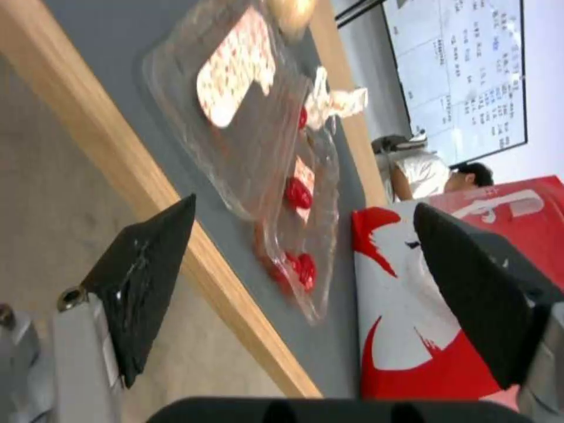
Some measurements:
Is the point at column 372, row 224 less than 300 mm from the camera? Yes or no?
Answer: No
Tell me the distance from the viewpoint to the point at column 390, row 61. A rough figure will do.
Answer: Maybe 2884 mm.
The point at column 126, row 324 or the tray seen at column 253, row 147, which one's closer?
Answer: Going with the point at column 126, row 324.
